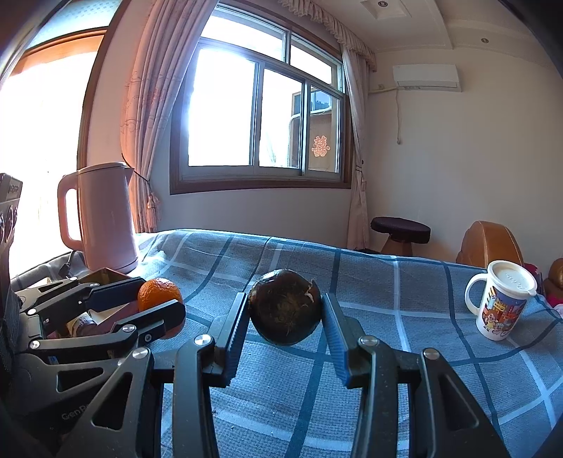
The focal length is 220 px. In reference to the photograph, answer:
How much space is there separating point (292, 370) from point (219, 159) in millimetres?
1366

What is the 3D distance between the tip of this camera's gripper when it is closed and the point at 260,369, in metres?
0.111

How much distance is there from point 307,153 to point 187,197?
44.15 inches

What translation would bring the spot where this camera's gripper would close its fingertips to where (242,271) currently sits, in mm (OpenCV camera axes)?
(-70, 12, 230)

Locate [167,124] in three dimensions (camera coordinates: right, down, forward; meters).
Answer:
(-0.625, -0.636, 0.910)

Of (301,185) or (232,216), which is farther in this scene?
(301,185)

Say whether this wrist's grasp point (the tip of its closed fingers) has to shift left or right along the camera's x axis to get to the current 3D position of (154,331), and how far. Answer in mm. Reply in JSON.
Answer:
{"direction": "left", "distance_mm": 74}

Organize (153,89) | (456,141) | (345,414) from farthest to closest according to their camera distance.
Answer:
(456,141)
(153,89)
(345,414)

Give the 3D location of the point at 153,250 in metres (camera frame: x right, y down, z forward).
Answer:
(-0.295, 0.017, 0.427)

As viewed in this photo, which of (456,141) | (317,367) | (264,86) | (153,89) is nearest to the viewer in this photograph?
(317,367)

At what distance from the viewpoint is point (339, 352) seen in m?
0.076

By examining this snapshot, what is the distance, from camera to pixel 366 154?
221.2 centimetres

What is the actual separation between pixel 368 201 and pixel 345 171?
0.495 metres

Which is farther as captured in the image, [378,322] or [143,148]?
[143,148]

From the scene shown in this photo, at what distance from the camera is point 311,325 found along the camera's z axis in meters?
0.108

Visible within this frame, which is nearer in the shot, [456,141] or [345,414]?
[345,414]

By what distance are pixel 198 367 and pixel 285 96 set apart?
192.0cm

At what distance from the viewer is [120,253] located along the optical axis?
13.74 inches

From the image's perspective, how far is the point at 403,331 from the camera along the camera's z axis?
0.240 metres

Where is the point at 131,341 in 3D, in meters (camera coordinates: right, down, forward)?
(-0.076, 0.049, 0.080)

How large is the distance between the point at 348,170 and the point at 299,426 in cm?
234.8

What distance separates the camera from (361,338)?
0.076 m

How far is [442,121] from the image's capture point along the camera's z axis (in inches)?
60.25

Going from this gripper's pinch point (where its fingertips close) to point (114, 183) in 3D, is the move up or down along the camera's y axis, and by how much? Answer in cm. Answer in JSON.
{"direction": "up", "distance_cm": 15.3}

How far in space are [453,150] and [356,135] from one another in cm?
107.3

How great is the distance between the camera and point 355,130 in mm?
1967

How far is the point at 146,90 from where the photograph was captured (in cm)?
68.7
